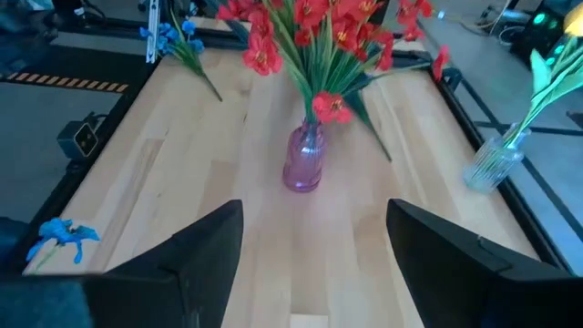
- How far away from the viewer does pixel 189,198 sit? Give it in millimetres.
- Roughly 460 mm from the viewpoint.
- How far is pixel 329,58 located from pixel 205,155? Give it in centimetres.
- Estimated: 31.4 cm.
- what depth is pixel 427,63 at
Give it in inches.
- It's 31.8 in away.
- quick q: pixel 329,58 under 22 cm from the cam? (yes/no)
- No
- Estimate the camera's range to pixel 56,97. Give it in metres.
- I'd say 1.922 m.
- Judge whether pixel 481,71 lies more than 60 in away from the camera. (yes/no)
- Yes
